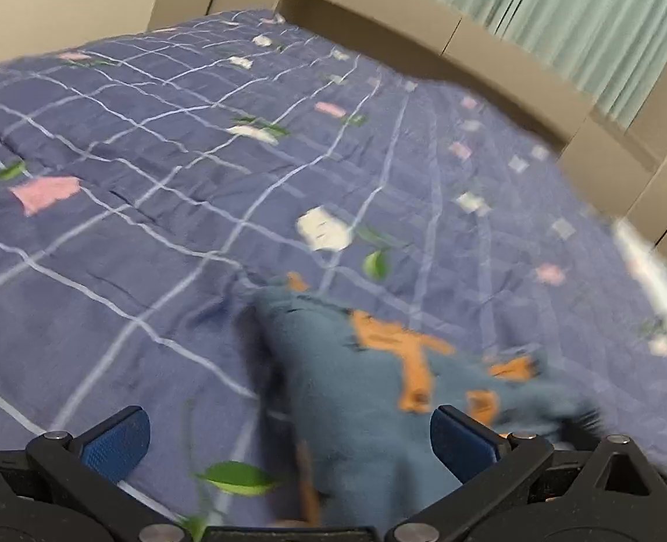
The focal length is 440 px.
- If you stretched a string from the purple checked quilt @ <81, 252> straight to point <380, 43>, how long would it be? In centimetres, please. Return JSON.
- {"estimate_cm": 181.5}
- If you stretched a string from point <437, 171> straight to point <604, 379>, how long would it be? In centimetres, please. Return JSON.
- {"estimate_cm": 35.4}
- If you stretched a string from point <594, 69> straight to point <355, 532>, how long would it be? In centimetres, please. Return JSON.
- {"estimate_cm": 245.5}
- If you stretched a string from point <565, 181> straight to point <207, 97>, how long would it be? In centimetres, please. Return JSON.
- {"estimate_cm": 88.9}
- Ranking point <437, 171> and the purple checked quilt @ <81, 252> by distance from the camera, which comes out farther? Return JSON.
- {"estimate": "point <437, 171>"}
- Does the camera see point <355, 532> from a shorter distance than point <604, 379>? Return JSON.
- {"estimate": true}
